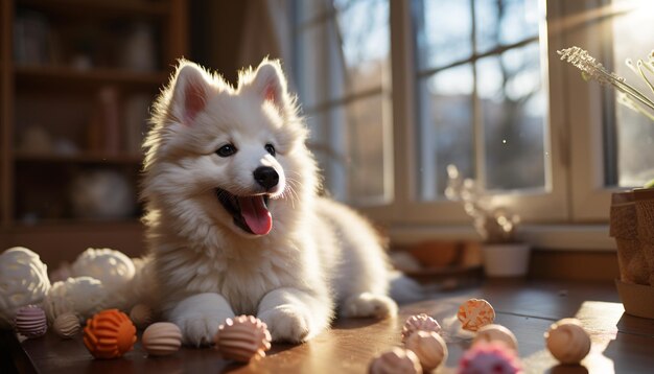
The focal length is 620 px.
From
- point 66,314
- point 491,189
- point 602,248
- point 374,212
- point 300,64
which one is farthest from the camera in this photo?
point 300,64

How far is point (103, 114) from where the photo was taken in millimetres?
3158

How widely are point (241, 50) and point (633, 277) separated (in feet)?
8.11

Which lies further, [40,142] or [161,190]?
[40,142]

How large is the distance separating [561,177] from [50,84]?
8.47 ft

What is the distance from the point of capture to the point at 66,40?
3.32 metres

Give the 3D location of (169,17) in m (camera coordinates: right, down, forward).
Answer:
(-0.85, -0.92, 3.34)

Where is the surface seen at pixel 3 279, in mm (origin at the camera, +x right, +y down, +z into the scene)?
(-619, 177, 1180)

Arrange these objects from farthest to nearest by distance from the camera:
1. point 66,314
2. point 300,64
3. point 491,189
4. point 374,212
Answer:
point 300,64 → point 374,212 → point 491,189 → point 66,314

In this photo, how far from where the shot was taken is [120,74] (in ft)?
10.4

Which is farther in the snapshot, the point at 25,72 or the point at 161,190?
the point at 25,72

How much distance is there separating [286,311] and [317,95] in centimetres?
218

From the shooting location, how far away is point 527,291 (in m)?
1.56

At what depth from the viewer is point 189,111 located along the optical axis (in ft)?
4.02

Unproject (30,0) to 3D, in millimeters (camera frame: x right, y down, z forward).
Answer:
(-1463, -921, 3043)

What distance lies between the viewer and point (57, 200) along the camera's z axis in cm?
321

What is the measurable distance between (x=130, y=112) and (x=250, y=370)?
2.68 metres

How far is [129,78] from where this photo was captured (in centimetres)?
320

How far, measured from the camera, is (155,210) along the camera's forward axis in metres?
1.27

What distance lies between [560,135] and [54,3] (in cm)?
254

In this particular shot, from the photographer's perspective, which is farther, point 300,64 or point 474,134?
point 300,64

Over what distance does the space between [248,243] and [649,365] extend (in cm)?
70

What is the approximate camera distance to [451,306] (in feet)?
4.61
